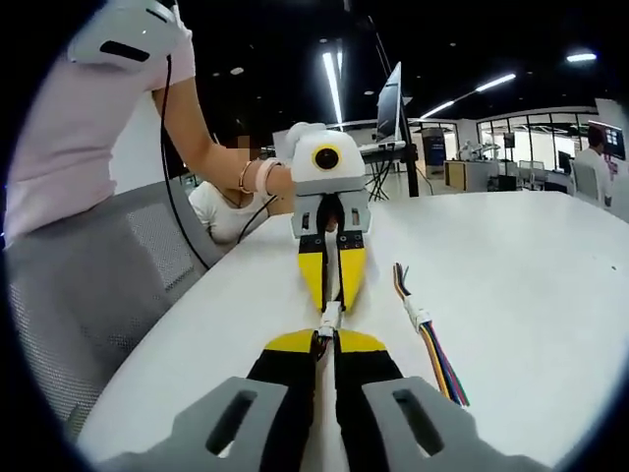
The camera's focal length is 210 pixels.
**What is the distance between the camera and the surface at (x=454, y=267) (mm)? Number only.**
189

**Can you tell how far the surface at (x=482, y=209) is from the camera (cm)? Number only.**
35.1

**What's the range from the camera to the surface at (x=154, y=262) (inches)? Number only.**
8.1

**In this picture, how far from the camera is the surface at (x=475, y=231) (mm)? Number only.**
261

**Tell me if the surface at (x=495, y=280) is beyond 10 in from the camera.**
No

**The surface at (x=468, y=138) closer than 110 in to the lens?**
No

